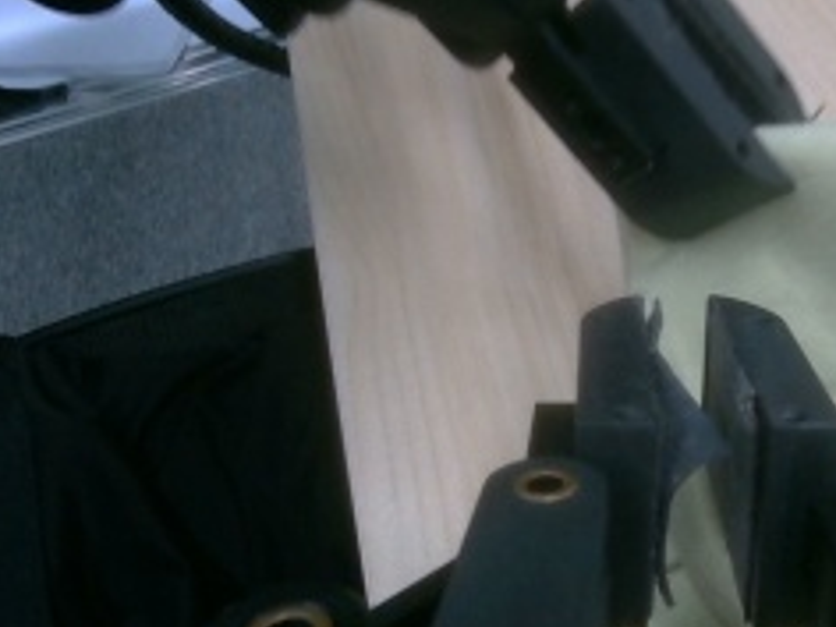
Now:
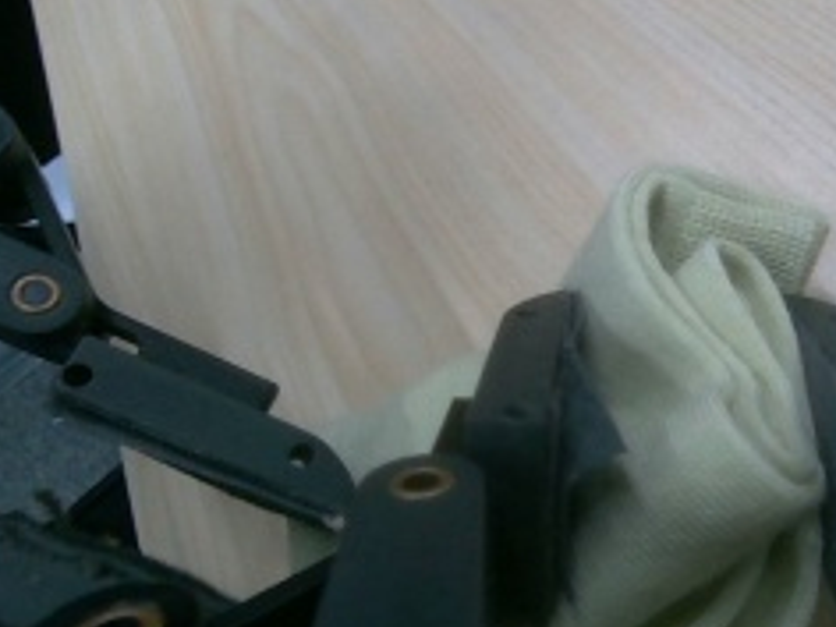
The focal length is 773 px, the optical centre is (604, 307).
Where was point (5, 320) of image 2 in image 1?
moved
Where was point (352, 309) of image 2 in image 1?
[606, 273]
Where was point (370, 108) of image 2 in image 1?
hidden
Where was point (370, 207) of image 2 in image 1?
hidden
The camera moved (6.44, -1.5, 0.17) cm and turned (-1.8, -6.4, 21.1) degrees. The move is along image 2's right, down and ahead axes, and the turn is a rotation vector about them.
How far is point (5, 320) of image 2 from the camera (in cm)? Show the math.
Match in image 1: it moved, so can't triangulate
Depth: about 9.2 cm
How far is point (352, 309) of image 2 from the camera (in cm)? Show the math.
Match in image 1: (606, 273)
Lens distortion: small
With the camera's turn undone = (606, 273) rotated by (1.8, 6.4, -21.1) degrees = (674, 235)
Disparity in x = 674 - 352 = 322 px
Pixels from centre = 674 - 604 = 70 px
Depth = (focal length * move right - pixels from centre * move ahead) / disparity = (773 * 6.44 - 70 * 0.17) / 322 = (4978.12 - 11.9) / 322 = 4966.22 / 322 = 15.4 cm
